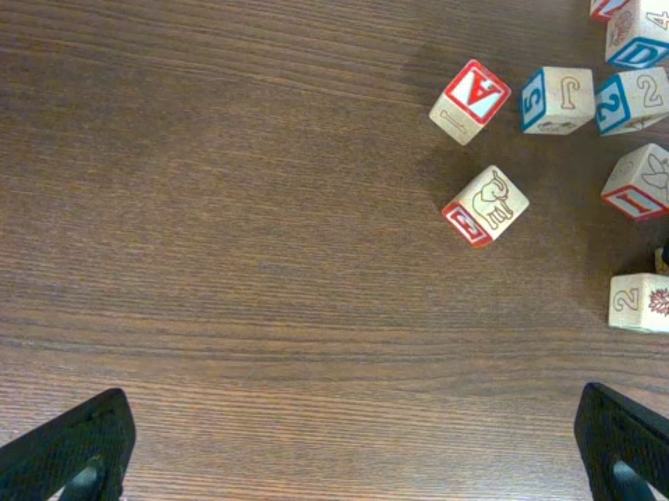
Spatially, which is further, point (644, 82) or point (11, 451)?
point (644, 82)

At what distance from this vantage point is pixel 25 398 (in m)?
0.240

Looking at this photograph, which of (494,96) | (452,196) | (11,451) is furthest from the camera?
(452,196)

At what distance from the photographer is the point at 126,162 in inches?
10.34

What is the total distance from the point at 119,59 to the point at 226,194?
10.4 cm

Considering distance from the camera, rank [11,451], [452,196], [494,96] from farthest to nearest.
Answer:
[452,196]
[494,96]
[11,451]

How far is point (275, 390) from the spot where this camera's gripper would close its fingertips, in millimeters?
163

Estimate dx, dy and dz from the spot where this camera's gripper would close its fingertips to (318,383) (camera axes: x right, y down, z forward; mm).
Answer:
(-13, 39, 155)

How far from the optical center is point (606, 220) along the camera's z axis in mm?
277

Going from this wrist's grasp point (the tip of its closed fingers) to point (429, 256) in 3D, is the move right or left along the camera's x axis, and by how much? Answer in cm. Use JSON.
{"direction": "right", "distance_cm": 5.3}

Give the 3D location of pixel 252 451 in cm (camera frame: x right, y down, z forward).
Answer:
(-4.3, 10.7, 24.3)

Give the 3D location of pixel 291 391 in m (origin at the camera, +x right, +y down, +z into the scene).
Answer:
(-0.023, 0.077, 0.249)

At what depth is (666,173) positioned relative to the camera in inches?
9.87

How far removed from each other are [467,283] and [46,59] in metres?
0.278

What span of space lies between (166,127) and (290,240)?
3.85 inches

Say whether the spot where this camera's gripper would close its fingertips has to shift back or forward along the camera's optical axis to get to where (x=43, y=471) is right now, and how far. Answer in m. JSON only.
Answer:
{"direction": "back", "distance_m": 0.024}

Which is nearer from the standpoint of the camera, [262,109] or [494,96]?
[494,96]

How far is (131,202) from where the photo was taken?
259 mm

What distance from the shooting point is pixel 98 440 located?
8.4 cm

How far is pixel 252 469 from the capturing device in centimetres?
24.1

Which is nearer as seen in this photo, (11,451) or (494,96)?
(11,451)

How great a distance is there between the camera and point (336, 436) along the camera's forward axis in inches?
9.70

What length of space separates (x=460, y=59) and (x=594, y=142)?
10.3cm

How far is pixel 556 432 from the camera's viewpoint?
0.254m

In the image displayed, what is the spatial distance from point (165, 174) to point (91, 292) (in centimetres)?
7.6

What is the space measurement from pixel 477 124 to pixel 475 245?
0.228 feet

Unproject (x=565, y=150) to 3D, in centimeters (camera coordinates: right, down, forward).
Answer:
(14.8, -6.4, 28.2)
